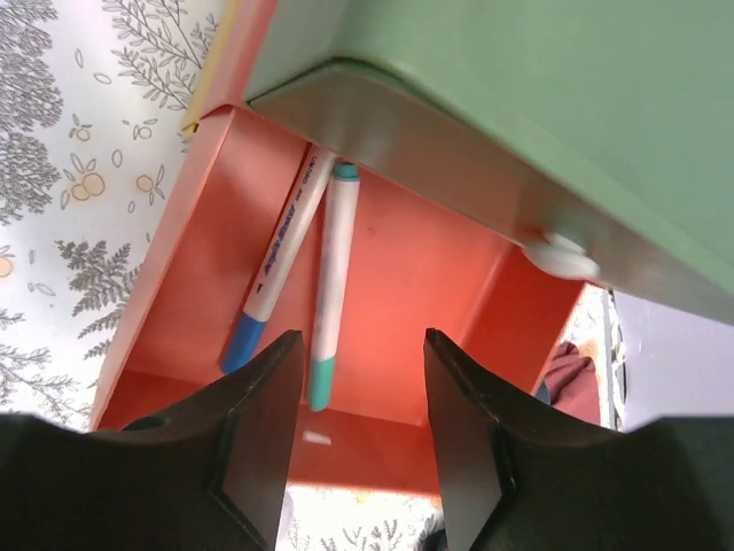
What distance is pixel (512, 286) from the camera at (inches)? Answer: About 9.9 in from the camera.
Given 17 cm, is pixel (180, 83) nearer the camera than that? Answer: No.
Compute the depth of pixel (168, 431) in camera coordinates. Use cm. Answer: I'd say 6.6 cm.
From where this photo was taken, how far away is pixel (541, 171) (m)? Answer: About 0.072 m.
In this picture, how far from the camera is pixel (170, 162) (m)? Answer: I'd say 0.246 m.
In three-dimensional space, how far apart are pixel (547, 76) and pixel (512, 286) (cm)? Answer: Looks like 19.5 cm.
